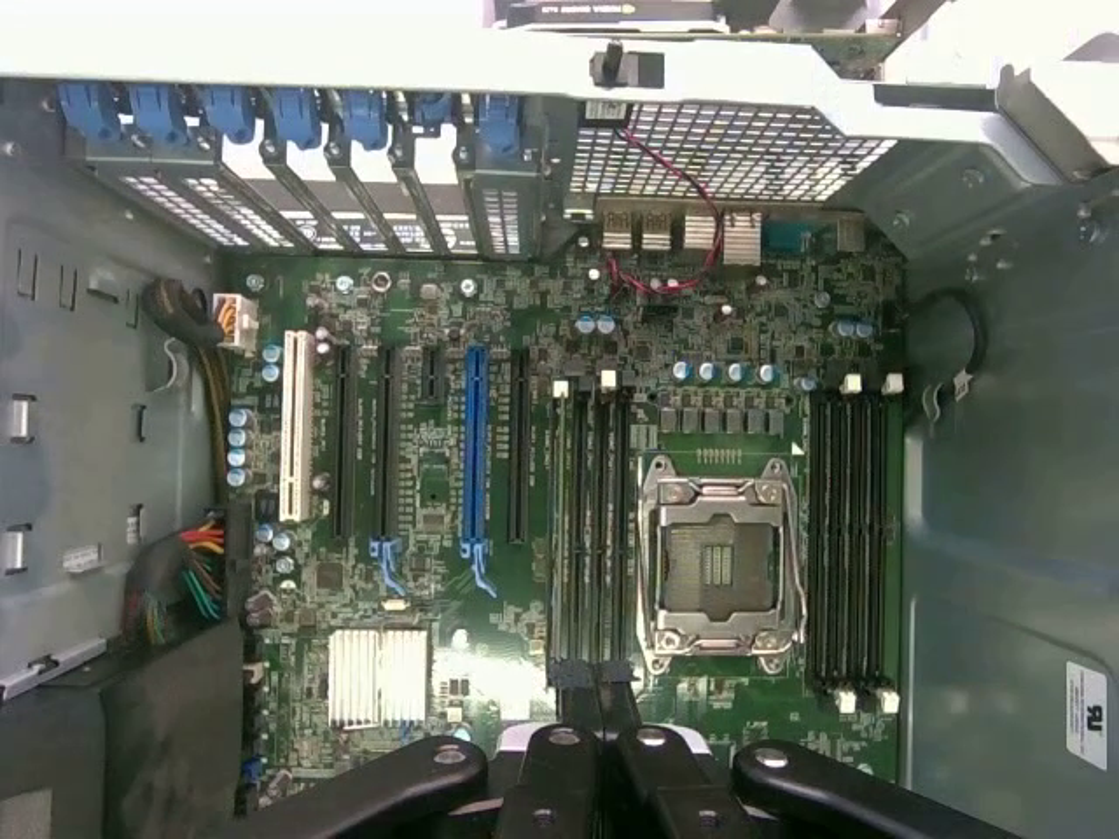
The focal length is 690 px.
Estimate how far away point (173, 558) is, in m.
0.264
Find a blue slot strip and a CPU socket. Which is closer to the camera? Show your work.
Blue slot strip: pixel (158, 104), depth ~ 20.2 cm
CPU socket: pixel (721, 593), depth ~ 32.8 cm
Depths: 20.2 < 32.8
Answer: blue slot strip
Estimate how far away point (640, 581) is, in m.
0.328
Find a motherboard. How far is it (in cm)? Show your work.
Position in the image: (507, 467)
Edge pixels: (258, 525), (899, 498)
Span in the image = sqrt((899 - 258)**2 + (525 - 498)**2) = 642 px
True span ~ 30.7 cm
Distance from the camera = focal length * true span / span in the image = 690 * 30.7 / 642 = 33.0 cm
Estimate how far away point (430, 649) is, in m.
0.324
